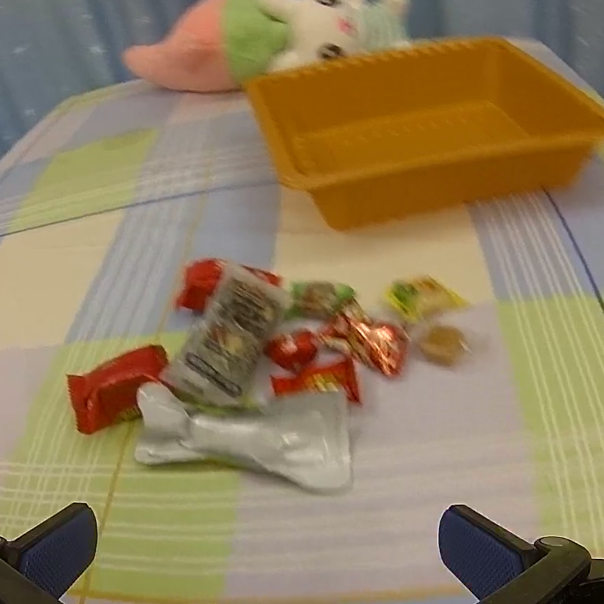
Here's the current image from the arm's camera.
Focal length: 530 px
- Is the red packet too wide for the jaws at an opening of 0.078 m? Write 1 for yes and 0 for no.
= 0
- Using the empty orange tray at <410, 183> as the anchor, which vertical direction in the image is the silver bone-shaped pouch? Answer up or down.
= down
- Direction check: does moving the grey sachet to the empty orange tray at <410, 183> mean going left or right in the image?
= right
